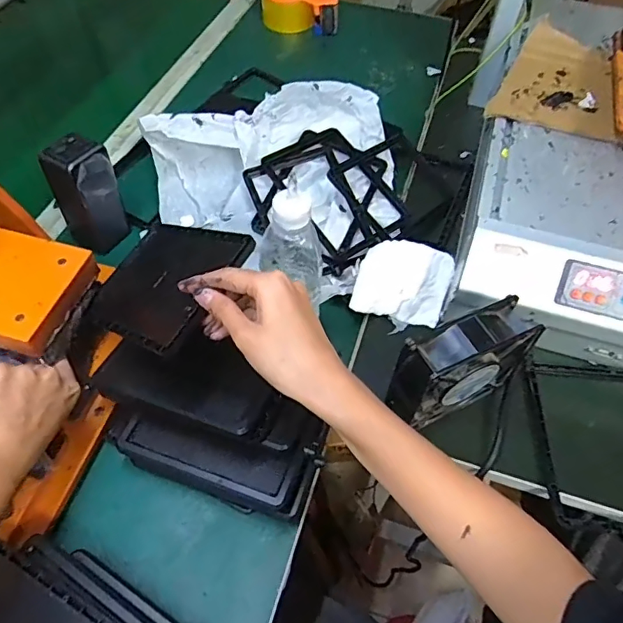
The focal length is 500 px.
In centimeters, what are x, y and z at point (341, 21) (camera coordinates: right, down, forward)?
(5.7, -54.9, 95.3)

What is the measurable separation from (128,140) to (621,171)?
63.1cm

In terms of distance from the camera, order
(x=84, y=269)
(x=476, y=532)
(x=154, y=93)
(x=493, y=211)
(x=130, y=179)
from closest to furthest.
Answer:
(x=476, y=532)
(x=84, y=269)
(x=493, y=211)
(x=130, y=179)
(x=154, y=93)

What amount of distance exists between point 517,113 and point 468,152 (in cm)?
13.7

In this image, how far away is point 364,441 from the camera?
332mm

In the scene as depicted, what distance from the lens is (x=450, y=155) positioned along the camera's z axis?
2.481 feet

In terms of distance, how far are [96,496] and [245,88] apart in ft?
2.116

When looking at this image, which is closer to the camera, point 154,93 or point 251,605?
point 251,605

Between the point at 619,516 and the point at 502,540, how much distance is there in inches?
7.48

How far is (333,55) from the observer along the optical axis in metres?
0.895

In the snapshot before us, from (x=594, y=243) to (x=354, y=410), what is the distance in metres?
0.311

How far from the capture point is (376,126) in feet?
2.164

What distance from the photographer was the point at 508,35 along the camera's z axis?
2.332 feet

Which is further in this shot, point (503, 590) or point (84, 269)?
point (84, 269)

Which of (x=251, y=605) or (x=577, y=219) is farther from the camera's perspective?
(x=577, y=219)

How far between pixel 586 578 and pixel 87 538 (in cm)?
39.2

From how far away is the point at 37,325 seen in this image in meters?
0.416

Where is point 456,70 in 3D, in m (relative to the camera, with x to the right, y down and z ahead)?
(0.263, -0.438, 0.916)

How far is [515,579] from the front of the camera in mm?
330

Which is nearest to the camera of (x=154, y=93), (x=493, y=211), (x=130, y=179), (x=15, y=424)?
(x=15, y=424)

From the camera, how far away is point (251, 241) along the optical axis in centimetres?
40.8

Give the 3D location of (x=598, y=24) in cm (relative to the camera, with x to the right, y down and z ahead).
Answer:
(42.8, -42.8, 75.3)

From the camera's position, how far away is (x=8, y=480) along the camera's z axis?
35.6cm
